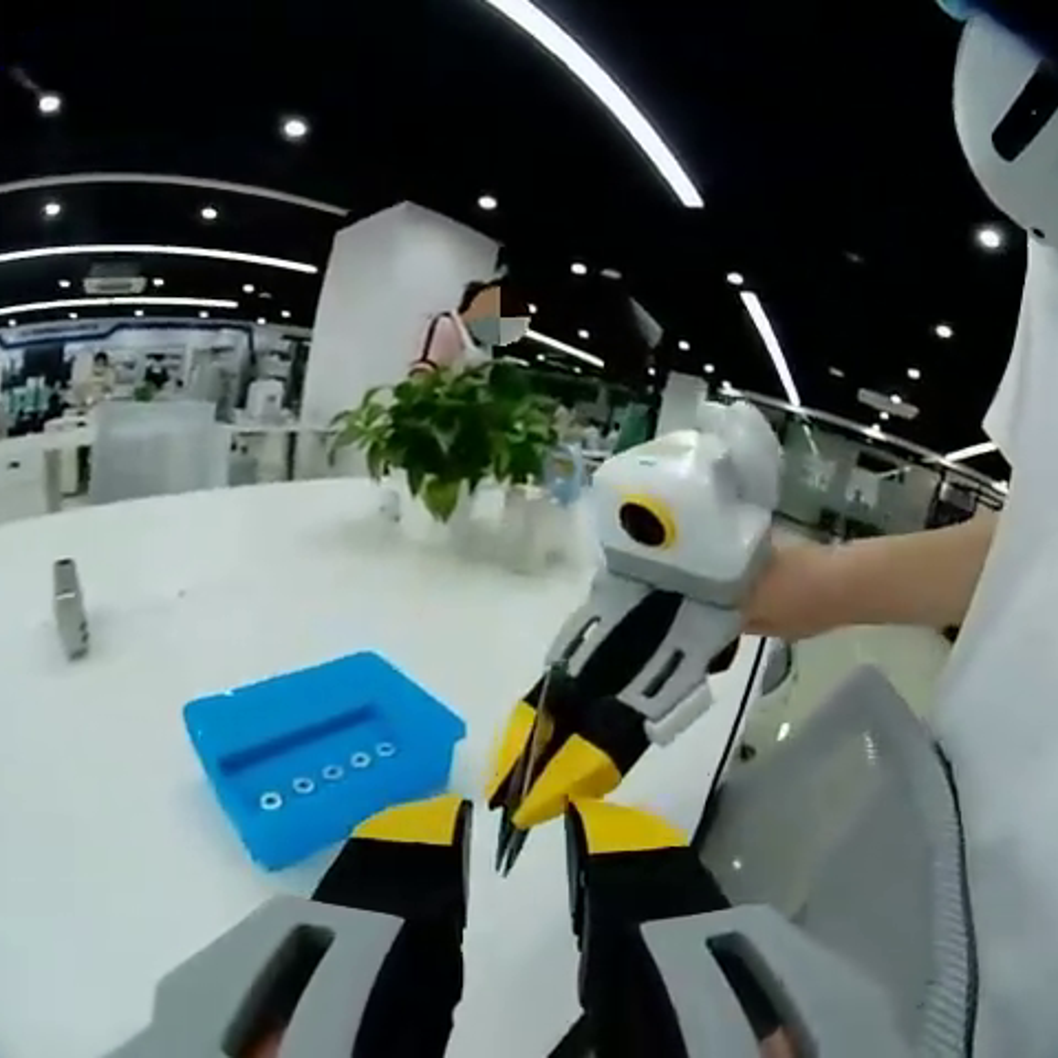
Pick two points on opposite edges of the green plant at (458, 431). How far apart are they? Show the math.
Real size ~ 31.8 cm
Edge pixels: (371, 473), (536, 394)
Apparent size = sqrt((536 - 371)**2 + (473 - 394)**2) = 183 px
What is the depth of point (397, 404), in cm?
69.7
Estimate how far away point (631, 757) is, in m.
0.177
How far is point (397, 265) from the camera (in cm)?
245.8
